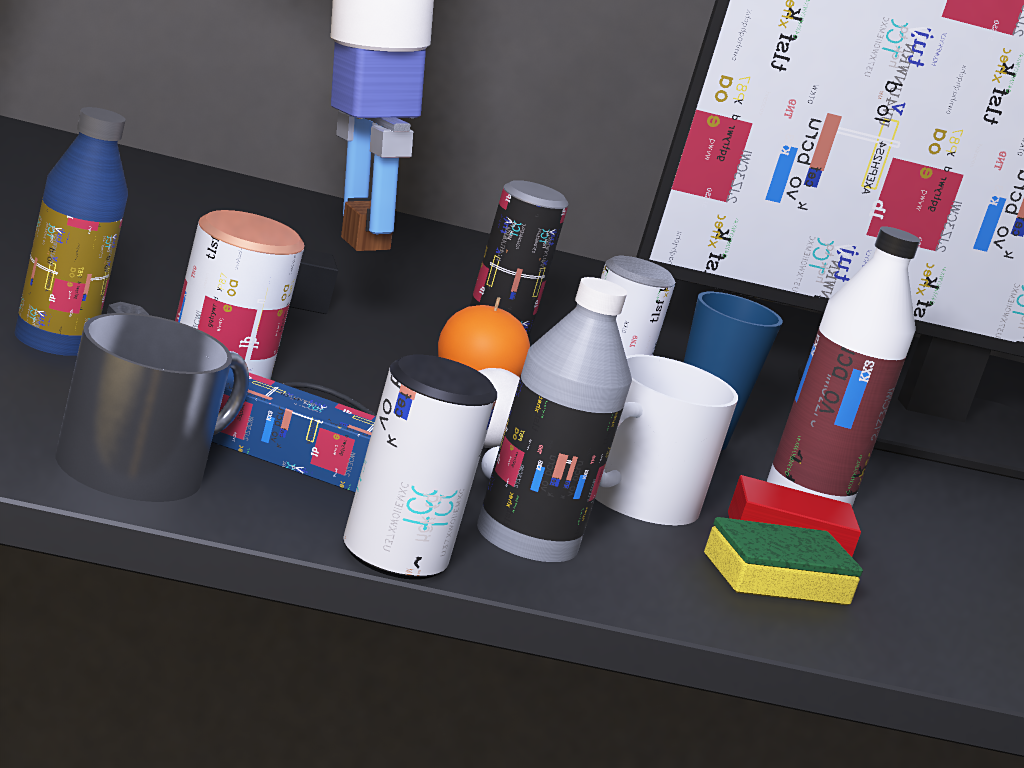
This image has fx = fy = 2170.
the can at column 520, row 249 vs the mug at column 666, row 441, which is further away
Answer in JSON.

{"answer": "can"}

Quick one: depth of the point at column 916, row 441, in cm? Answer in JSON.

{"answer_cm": 179}

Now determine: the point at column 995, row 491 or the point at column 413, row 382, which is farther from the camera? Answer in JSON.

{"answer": "point at column 995, row 491"}

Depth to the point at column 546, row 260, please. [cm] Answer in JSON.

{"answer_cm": 171}

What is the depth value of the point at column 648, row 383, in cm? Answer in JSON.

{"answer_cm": 154}

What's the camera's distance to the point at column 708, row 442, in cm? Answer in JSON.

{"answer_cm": 148}

